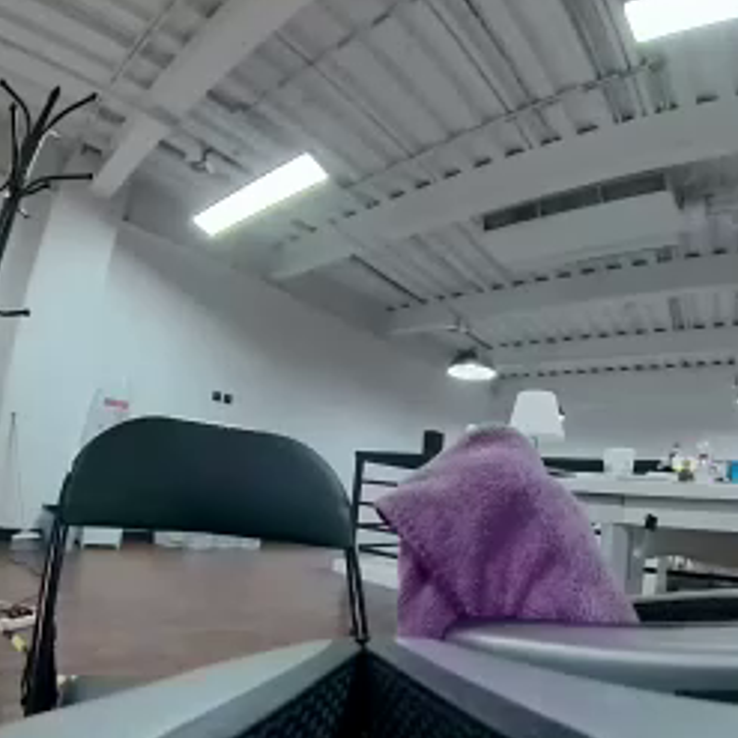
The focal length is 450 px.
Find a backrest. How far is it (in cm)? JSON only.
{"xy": [153, 470], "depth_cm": 62.6}
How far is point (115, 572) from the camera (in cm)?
240.5
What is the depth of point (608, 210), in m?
2.698
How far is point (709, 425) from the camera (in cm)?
433.3
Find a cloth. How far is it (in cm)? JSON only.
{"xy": [500, 545], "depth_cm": 12.3}
